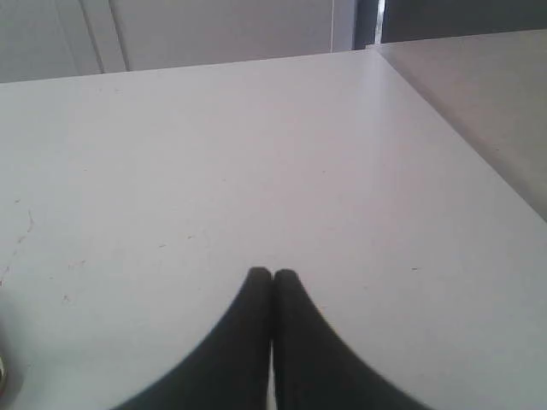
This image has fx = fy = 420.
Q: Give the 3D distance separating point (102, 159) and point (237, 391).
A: Best guess: 46.6 cm.
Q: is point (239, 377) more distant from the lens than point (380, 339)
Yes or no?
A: no
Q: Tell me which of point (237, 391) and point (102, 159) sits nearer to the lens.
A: Point (237, 391) sits closer.
